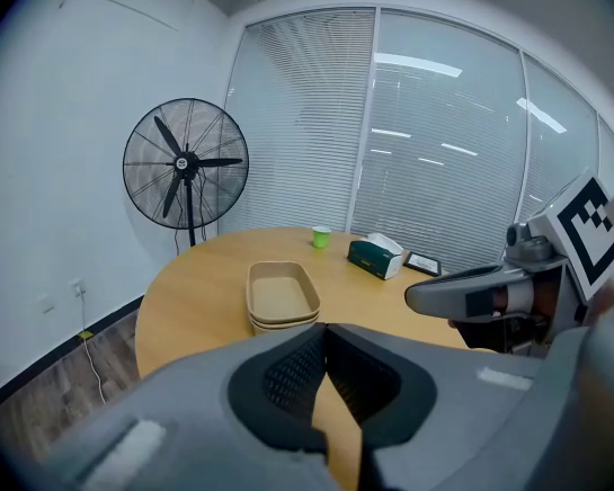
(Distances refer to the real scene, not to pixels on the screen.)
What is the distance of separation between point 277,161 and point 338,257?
816 millimetres

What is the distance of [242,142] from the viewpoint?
90.8 centimetres

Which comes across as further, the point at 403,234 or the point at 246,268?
the point at 403,234

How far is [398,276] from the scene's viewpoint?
1.671 ft

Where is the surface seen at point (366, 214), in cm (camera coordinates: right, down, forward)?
(35.5, -18.6, 96.7)

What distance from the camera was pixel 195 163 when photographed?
0.841 m

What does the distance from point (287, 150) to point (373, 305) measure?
40.84 inches

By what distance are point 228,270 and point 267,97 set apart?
120.2cm

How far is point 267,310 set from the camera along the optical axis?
30.9cm

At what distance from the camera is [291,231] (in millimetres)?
837

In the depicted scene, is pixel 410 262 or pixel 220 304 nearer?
pixel 220 304

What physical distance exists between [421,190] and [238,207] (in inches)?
49.75

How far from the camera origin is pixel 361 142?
2.792 feet

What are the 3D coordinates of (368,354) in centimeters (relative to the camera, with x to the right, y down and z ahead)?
(2.8, 5.0, 6.7)

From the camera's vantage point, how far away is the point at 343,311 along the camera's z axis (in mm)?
341

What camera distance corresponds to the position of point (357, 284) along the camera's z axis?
1.464 feet

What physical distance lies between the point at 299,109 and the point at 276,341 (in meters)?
1.232

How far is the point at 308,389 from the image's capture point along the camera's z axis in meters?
0.081

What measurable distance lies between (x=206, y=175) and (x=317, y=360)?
3.995ft

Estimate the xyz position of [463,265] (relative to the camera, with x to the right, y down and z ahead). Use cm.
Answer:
(98.1, 13.0, 82.1)

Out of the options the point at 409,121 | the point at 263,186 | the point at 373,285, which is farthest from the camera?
the point at 263,186

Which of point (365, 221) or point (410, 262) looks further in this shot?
point (365, 221)

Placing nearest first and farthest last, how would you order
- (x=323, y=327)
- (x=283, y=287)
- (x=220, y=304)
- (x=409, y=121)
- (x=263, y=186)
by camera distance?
(x=323, y=327)
(x=220, y=304)
(x=283, y=287)
(x=409, y=121)
(x=263, y=186)
